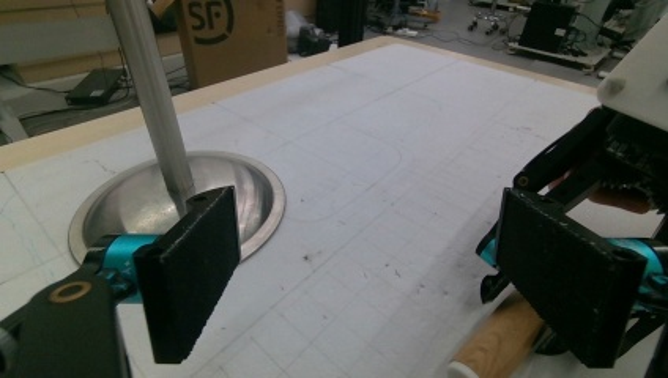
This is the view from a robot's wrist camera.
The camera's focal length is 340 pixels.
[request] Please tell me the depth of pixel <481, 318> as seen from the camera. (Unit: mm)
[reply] 195 mm
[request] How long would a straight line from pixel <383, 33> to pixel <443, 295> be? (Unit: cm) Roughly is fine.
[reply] 330 cm
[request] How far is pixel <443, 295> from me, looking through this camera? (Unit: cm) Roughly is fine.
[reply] 21 cm
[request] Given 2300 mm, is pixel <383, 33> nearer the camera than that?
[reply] no
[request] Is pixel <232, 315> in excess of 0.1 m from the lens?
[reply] yes
